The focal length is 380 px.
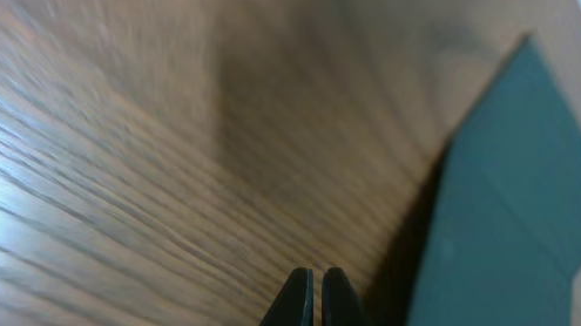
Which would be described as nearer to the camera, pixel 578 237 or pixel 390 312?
pixel 390 312

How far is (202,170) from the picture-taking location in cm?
16.0

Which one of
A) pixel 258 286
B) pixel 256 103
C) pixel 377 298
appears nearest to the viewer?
pixel 256 103

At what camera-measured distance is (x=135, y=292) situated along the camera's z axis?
16.3cm

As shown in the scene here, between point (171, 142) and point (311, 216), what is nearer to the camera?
point (171, 142)

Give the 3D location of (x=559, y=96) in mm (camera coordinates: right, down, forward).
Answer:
(180, -44, 241)

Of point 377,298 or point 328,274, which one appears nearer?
point 328,274

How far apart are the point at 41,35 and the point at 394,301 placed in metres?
0.216

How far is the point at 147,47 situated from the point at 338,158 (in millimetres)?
96

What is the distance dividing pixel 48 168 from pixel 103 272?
0.046 meters

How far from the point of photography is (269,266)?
18.6cm

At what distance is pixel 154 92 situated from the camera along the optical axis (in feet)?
0.476

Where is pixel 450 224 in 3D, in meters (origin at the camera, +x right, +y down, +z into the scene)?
(0.099, 0.038, 0.230)

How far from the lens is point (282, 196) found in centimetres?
17.8

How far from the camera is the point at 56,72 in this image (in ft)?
0.432

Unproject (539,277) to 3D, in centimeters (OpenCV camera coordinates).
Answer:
(19.5, 9.0, 28.7)

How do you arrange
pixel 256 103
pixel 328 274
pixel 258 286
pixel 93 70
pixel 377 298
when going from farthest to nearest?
1. pixel 377 298
2. pixel 258 286
3. pixel 256 103
4. pixel 93 70
5. pixel 328 274

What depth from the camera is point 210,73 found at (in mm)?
151

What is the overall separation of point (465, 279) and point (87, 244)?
0.224 meters

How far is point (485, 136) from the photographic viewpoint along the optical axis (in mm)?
223

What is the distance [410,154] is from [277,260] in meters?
0.089

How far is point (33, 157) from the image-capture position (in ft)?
0.446

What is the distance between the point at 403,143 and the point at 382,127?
18mm
